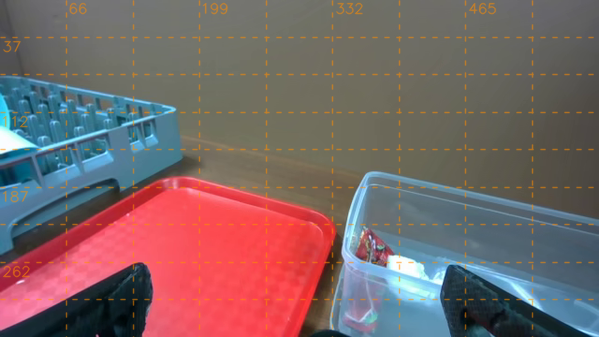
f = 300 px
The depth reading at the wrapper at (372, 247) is 371 millimeters.
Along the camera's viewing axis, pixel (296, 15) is 537 millimeters out.
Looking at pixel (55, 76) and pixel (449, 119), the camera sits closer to pixel (449, 119).
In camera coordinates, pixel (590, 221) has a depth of 323 millimeters.
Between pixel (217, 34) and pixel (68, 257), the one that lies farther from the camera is pixel (217, 34).
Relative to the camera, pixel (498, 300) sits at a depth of 70 millimeters.
